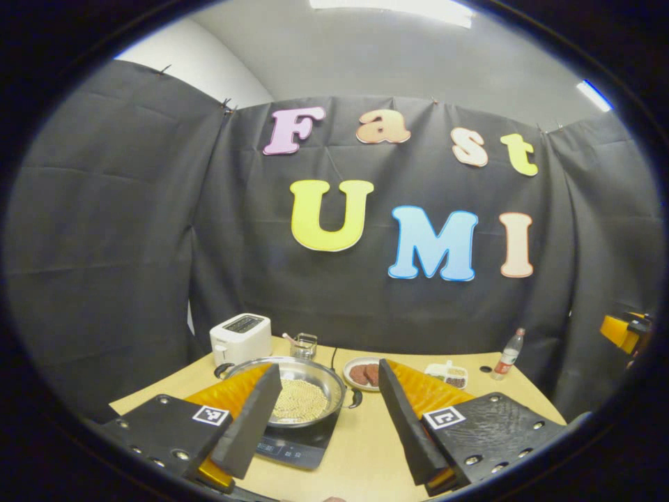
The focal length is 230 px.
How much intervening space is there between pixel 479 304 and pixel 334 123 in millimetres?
1053

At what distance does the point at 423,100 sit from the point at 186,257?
1377 mm

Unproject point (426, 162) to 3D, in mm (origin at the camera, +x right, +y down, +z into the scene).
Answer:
(364, -403, 771)

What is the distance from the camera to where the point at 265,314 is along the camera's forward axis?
86.2cm

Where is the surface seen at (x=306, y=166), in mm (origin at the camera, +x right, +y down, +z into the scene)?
(-113, -388, 836)

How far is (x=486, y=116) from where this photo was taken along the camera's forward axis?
71.8cm

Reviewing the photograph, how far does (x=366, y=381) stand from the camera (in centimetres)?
53.5

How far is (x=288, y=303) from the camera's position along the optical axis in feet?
2.783

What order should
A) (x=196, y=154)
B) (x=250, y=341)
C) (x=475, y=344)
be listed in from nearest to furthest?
(x=250, y=341) < (x=475, y=344) < (x=196, y=154)

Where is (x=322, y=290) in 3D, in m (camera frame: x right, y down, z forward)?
(-0.046, 0.169, 0.831)

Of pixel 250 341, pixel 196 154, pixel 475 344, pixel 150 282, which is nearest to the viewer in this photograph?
pixel 250 341

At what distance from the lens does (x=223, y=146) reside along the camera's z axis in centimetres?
88.2

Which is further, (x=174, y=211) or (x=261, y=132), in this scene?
(x=261, y=132)

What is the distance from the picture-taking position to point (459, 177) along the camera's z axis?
2.470 ft

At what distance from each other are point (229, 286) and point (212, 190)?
0.505m

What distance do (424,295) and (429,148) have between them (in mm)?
667

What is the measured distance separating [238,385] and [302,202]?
2.625 feet

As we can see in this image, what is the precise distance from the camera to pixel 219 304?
2.909 feet

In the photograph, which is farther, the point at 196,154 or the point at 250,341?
the point at 196,154

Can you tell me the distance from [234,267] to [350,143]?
29.73 inches

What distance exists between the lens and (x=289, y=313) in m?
0.849

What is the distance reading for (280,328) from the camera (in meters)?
0.854

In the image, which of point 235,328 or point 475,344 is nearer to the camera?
point 235,328
